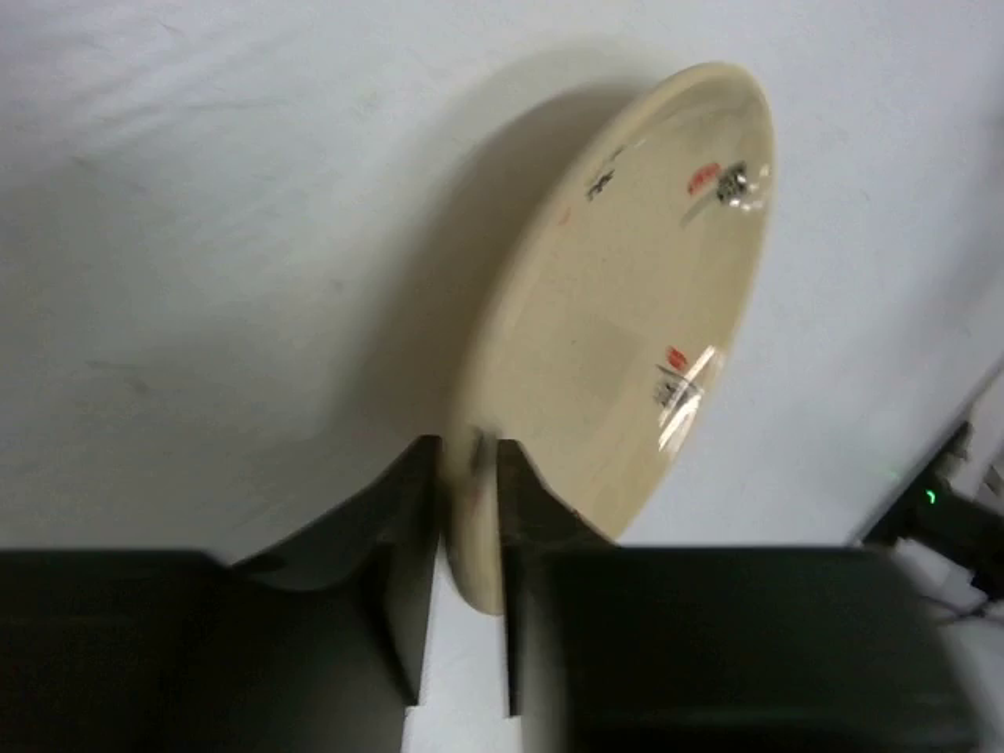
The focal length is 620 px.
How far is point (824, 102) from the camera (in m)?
0.22
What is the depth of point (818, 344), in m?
0.30
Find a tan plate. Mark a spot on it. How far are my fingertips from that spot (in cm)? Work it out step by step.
Where the fingertips would meet: at (467, 452), depth ≈ 14.9 cm
Tan plate: at (612, 320), depth ≈ 18.0 cm
Forward = object depth - fingertip depth = 18.0 - 14.9 = 3.1 cm
Right of the fingertips ≈ 4.1 cm
Down from the fingertips ≈ -3.5 cm
Straight-line distance = √(forward² + right² + down²) = √(3.1² + 4.1² + (-3.5)²) = 6.2 cm
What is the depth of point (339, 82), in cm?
11.3
